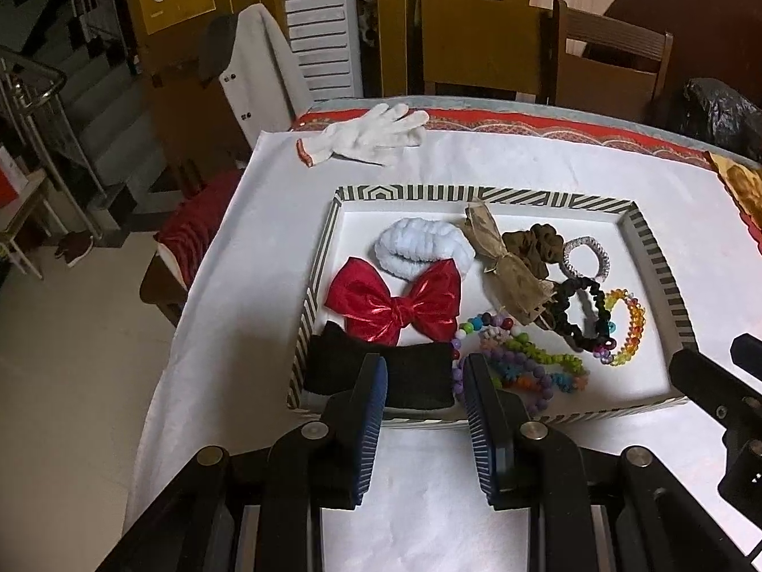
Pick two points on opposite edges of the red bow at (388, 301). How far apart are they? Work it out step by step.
Actual size ~ 10.6 cm
Edges: (326, 300), (459, 303)
Size in the image = sqrt((459 - 326)**2 + (303 - 300)**2) = 133 px
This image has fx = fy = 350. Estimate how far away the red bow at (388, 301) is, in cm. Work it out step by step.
Depth = focal length * actual size / size in the image = 350 * 10.6 / 133 = 27.9 cm
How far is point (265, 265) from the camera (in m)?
0.326
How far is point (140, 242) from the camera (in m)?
1.360
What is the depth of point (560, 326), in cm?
28.0
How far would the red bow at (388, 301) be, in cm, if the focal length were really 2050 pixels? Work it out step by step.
Depth = focal length * actual size / size in the image = 2050 * 10.6 / 133 = 163.4 cm
